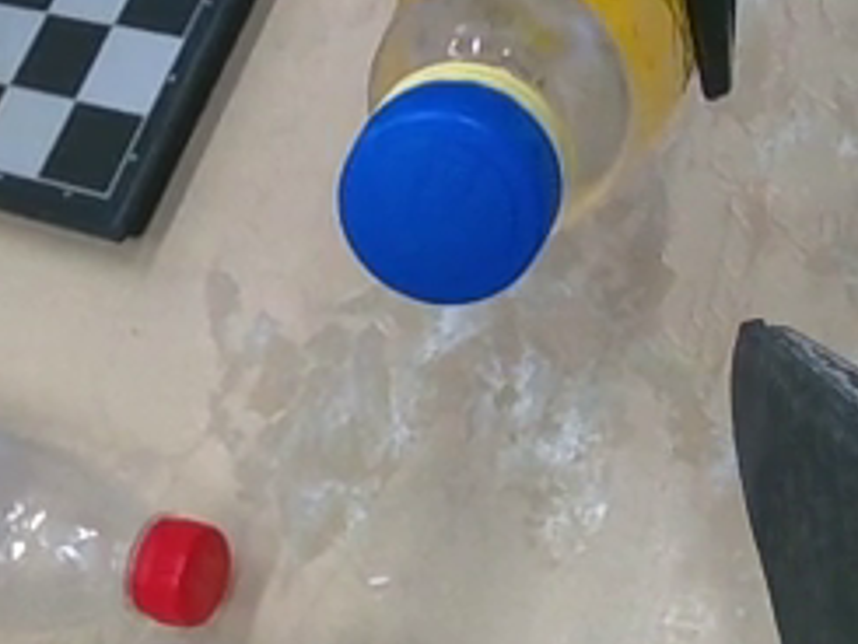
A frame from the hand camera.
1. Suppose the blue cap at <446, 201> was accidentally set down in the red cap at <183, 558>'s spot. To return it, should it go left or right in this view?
right
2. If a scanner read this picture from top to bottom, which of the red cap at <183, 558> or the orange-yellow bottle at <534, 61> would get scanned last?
the red cap
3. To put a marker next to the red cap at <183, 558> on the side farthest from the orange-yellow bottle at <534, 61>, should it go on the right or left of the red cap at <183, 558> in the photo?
left
